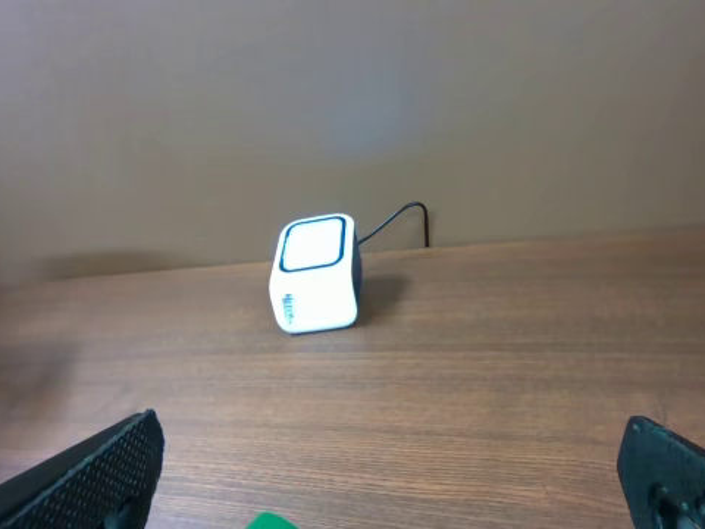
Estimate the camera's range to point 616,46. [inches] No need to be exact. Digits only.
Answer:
18
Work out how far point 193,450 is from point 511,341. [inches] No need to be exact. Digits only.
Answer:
11
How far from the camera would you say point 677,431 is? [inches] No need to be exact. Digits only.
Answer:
11
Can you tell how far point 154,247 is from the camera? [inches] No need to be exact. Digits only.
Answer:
31
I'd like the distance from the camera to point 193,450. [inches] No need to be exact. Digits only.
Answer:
15
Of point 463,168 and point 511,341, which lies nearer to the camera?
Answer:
point 511,341
